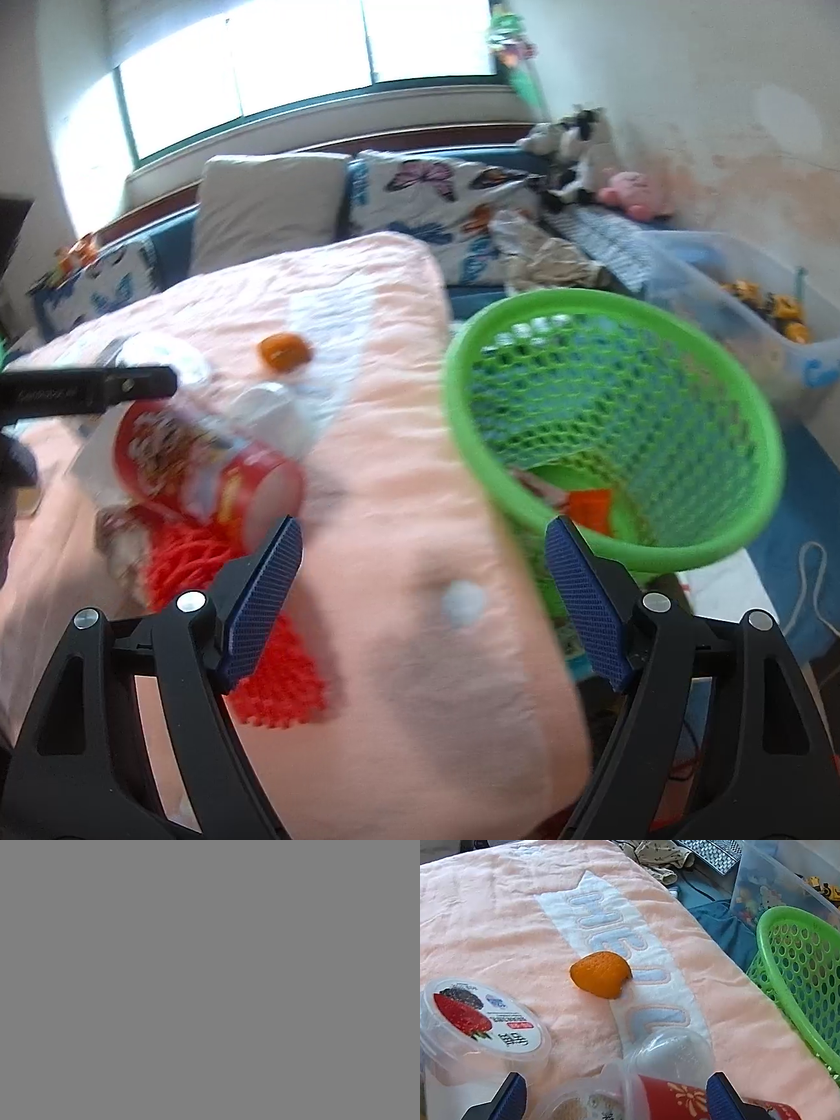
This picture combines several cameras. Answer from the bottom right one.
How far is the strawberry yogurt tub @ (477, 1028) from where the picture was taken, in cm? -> 15 cm
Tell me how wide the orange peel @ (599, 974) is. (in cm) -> 4 cm
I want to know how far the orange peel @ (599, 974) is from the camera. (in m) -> 0.23 m
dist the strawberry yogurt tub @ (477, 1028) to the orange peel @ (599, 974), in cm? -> 11 cm
